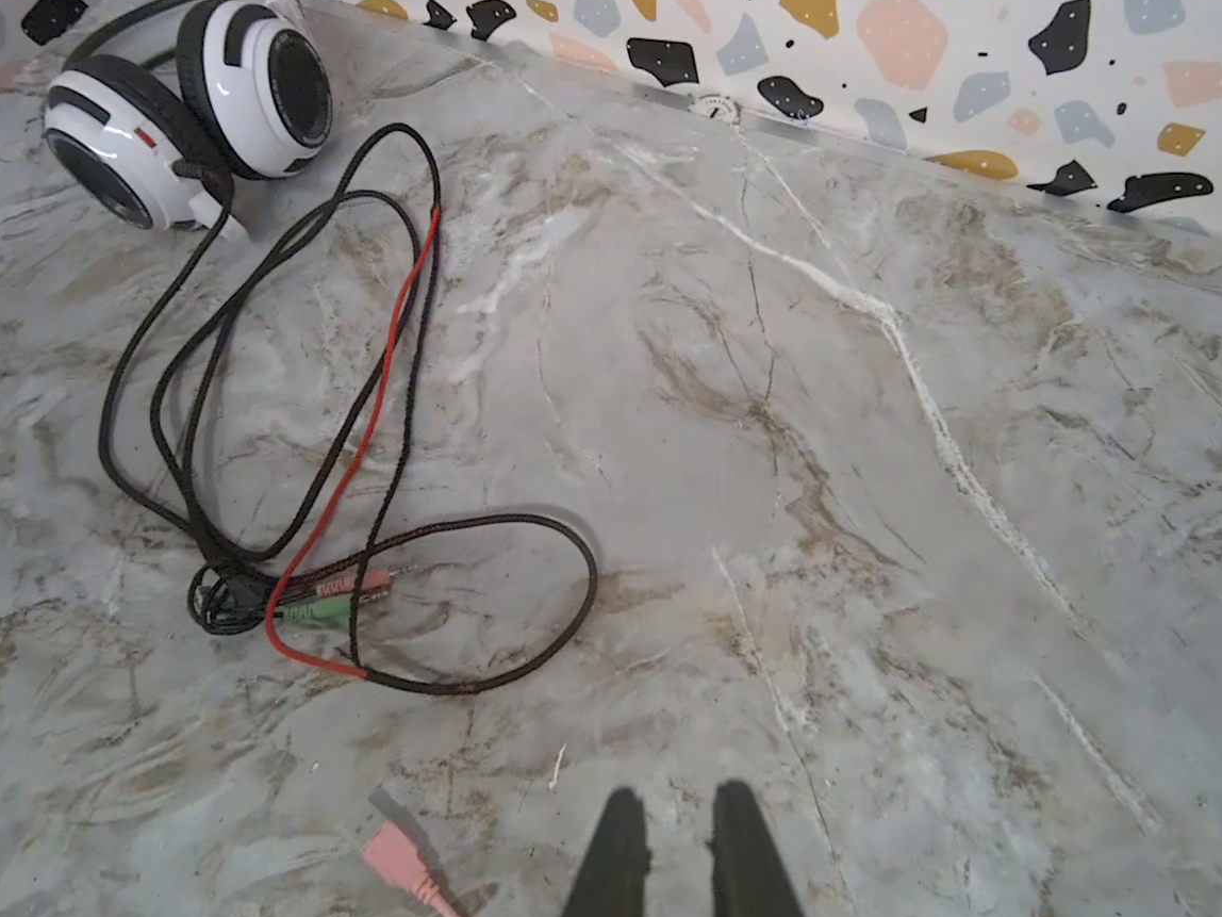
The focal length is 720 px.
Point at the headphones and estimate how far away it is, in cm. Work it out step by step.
Position in the image: (153, 150)
Edge pixels: (103, 205), (282, 10)
Size in pixels = √((282 − 103)² + (205 − 10)²) = 265 px
Actual size ≈ 15.5 cm
Distance = focal length × actual size ÷ size in pixels = 720 × 15.5 ÷ 265 = 42.1 cm
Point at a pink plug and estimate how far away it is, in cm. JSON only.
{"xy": [394, 856], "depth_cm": 30.7}
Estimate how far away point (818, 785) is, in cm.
31.3
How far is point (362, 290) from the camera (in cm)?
45.1
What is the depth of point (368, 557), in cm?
35.5
